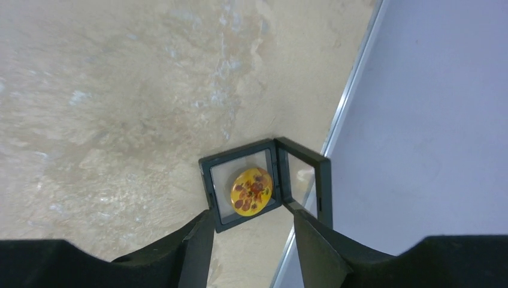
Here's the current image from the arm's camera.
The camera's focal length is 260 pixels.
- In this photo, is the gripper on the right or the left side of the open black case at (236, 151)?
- Right.
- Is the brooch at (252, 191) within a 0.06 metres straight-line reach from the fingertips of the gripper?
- No.
